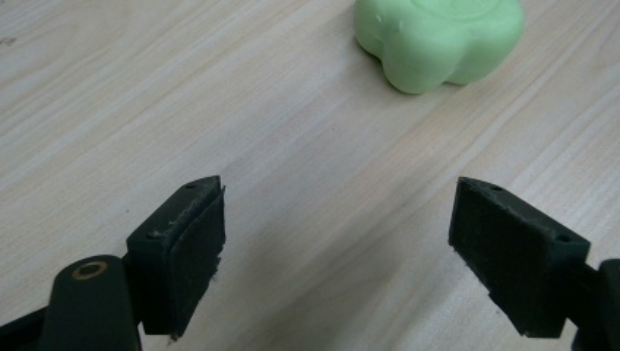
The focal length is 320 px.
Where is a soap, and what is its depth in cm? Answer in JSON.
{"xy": [439, 40], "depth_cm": 11.2}
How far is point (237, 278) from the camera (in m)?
0.121
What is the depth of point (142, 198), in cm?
13.0
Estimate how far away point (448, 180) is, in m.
0.132
